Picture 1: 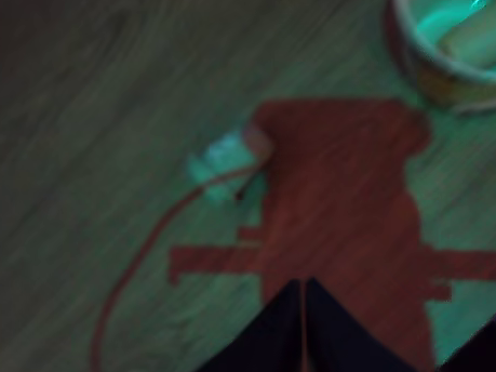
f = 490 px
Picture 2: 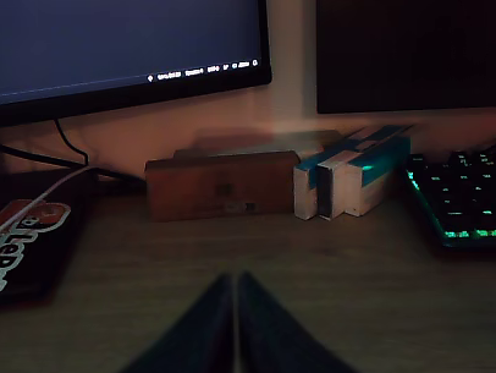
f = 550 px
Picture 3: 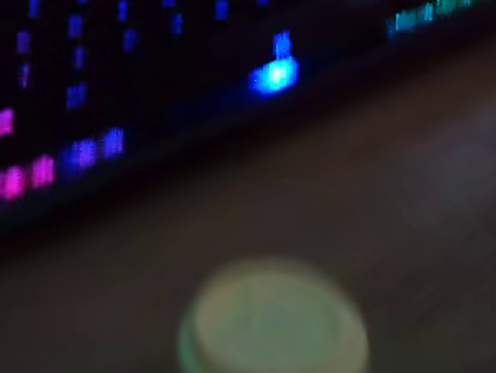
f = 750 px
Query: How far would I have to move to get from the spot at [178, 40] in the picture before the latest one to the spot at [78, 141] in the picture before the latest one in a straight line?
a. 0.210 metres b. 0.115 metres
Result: a
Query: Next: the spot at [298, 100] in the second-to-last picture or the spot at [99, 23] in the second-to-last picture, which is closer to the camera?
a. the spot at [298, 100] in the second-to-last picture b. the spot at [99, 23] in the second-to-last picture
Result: b
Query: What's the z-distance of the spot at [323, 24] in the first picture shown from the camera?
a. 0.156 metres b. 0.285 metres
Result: b
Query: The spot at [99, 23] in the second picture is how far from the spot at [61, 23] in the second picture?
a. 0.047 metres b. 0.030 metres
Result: b
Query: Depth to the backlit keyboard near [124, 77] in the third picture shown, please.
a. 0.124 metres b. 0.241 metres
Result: b
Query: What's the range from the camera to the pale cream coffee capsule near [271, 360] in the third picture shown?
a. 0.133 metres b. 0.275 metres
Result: a
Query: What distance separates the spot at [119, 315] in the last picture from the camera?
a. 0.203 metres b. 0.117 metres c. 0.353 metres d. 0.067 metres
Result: a
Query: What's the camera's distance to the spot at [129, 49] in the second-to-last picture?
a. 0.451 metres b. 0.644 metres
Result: a
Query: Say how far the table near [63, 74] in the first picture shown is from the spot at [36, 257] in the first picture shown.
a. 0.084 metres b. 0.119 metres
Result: b
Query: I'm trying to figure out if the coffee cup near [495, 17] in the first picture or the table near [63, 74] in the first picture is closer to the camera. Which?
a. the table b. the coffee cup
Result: b
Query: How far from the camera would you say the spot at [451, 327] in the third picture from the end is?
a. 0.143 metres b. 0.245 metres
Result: b
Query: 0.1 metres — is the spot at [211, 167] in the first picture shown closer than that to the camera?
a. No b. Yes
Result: a
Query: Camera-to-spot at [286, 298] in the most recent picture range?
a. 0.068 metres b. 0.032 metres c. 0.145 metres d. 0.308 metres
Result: c
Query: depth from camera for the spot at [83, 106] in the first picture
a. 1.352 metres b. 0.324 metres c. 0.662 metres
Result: b
